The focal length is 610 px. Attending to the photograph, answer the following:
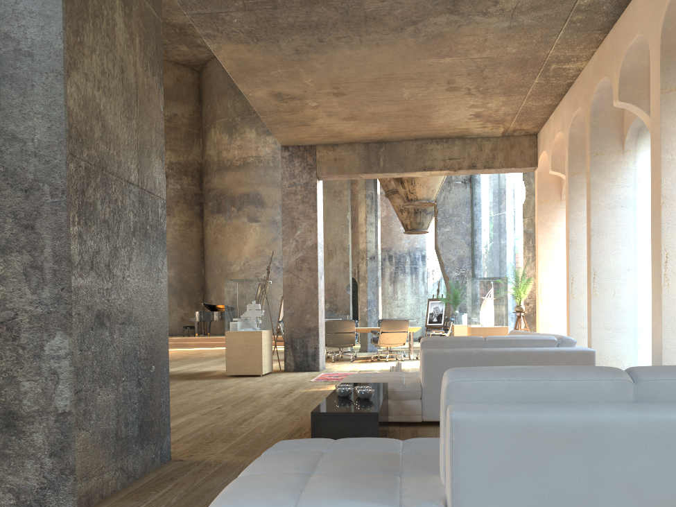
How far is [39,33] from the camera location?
9.47ft

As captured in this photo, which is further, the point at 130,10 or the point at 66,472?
the point at 130,10

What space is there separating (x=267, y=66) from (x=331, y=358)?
25.3 feet

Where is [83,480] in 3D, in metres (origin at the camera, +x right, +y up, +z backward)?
(-1.18, -1.05, -2.72)

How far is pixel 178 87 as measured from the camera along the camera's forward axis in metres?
26.3

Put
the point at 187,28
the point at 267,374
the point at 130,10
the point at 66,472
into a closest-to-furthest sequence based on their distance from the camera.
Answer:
the point at 66,472
the point at 130,10
the point at 267,374
the point at 187,28

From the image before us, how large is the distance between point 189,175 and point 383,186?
396 inches

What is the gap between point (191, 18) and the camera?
634 centimetres

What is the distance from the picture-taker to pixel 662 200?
5.24m

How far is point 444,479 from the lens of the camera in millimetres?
1747

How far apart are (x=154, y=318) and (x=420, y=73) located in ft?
17.3

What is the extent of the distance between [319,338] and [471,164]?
12.6 feet

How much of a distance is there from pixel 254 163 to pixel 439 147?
15304mm

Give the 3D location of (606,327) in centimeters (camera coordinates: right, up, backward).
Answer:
(315, -87, -707)

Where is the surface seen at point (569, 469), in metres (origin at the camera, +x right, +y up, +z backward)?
(0.61, -0.56, -1.53)

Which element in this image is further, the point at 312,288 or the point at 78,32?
the point at 312,288

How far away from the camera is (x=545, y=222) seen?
10133mm

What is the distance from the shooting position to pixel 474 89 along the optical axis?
27.2 feet

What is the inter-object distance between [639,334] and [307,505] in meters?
28.9

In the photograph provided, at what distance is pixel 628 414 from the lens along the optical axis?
1540 mm

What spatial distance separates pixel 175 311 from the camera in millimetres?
25120

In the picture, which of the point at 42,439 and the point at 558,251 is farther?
the point at 558,251

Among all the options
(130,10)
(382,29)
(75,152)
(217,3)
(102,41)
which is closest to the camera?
(75,152)
